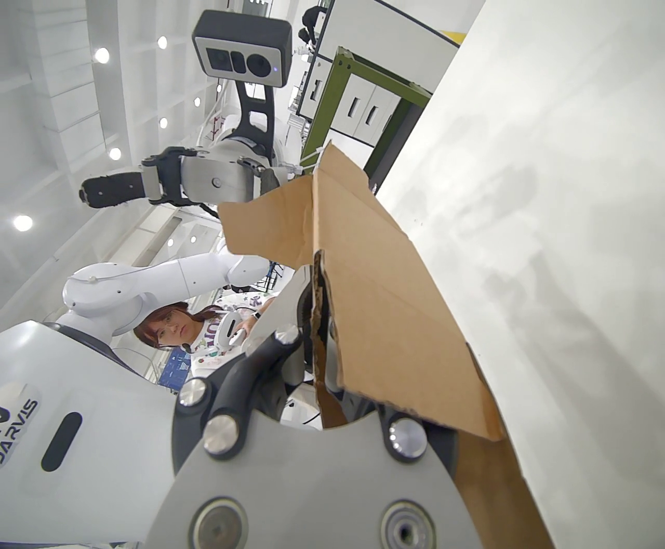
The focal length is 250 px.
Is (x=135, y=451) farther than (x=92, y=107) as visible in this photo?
No

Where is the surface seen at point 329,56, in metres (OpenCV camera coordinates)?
(0.014, -1.000, 1.175)

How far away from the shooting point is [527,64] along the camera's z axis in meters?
0.231

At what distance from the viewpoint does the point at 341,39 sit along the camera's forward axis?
1.131m

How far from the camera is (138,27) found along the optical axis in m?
3.482

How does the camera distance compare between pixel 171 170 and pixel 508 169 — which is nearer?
pixel 171 170

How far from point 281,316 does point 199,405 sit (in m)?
0.038

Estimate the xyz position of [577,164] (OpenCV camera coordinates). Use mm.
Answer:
(189, -71, 170)

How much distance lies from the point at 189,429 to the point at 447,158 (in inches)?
15.15

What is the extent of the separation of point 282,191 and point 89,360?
0.420 metres

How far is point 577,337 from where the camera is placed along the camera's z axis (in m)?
0.146

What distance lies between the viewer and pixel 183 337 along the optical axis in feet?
3.056

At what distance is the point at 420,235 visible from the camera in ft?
1.163

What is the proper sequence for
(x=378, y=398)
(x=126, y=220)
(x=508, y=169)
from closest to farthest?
(x=378, y=398)
(x=508, y=169)
(x=126, y=220)

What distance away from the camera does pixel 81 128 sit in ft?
11.305

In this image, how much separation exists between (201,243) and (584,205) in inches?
227.81

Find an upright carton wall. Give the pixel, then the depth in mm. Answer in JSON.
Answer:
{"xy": [374, 311], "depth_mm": 84}

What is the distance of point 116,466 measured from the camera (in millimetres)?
297
